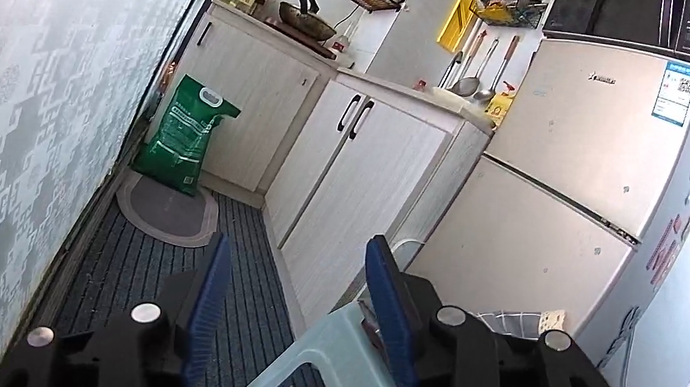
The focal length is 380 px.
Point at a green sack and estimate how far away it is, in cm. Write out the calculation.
Pixel: (171, 158)
Edges: (161, 182), (214, 92)
Size in pixels = sqrt((214 - 161)**2 + (182 - 92)**2) = 104 px
Real size ~ 40.1 cm
Distance from the camera = focal length * real size / size in pixels = 380 * 40.1 / 104 = 146.5 cm
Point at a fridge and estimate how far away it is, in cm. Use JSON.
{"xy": [574, 213], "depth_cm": 45.3}
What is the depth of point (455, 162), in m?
0.74
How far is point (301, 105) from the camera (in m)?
1.53
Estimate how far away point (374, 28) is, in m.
1.69
